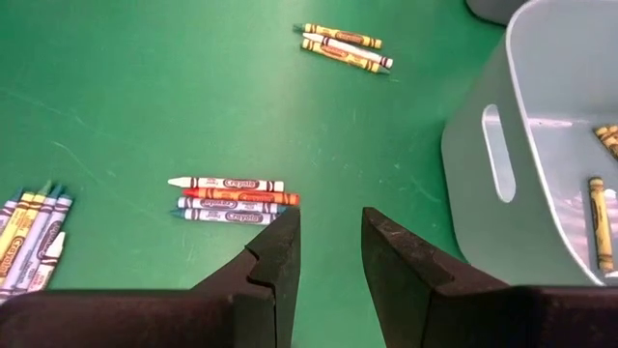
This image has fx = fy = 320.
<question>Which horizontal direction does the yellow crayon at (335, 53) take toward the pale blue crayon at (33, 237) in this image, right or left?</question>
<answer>left</answer>
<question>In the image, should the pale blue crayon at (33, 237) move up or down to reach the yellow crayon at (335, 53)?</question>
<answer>up</answer>
